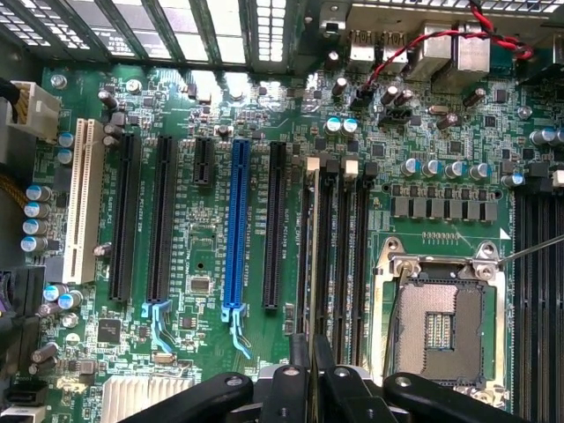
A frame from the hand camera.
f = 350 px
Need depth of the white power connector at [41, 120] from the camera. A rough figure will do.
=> 178mm
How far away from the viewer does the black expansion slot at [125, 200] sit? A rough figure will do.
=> 187mm
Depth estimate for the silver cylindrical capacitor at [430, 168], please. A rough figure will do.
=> 193mm
